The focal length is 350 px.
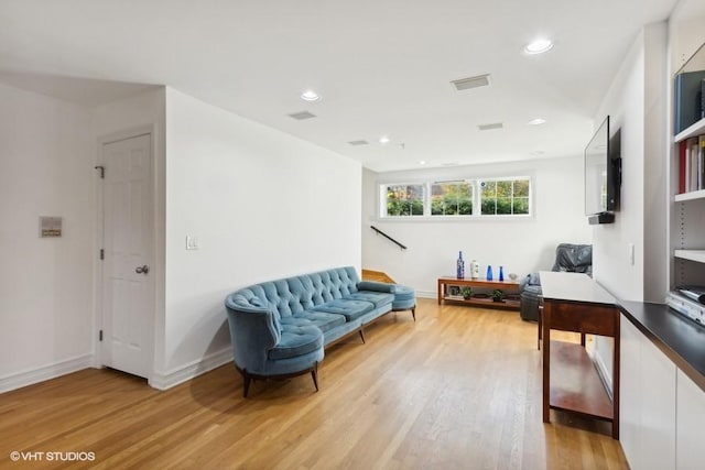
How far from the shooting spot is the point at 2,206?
109 inches

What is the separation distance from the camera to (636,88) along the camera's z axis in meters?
2.13

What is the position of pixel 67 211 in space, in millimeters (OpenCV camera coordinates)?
(-2568, -209, 3166)

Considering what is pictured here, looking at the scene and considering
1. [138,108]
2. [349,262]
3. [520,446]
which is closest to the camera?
[520,446]

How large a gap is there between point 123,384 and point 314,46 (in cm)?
303

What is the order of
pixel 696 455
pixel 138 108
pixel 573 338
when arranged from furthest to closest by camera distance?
pixel 573 338 → pixel 138 108 → pixel 696 455

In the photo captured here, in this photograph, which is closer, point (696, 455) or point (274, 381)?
point (696, 455)

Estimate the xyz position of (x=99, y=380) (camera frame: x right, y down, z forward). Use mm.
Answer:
(-2176, 1252, 3021)

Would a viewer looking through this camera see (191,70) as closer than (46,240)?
Yes

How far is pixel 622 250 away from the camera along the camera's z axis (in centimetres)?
243

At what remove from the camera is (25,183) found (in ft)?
9.49

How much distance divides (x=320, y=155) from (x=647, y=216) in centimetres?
363

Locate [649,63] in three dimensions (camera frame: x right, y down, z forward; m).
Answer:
(1.66, -0.96, 1.96)

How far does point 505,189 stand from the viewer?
6.08 meters

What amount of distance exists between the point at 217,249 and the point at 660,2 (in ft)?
11.3

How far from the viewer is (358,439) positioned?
2.16 metres

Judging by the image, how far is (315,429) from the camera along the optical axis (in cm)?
226

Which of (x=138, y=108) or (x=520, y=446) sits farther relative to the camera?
(x=138, y=108)

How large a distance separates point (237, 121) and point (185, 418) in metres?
2.61

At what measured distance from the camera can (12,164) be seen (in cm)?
282

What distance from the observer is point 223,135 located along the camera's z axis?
131 inches

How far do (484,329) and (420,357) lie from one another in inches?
55.4

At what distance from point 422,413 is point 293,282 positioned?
1938mm
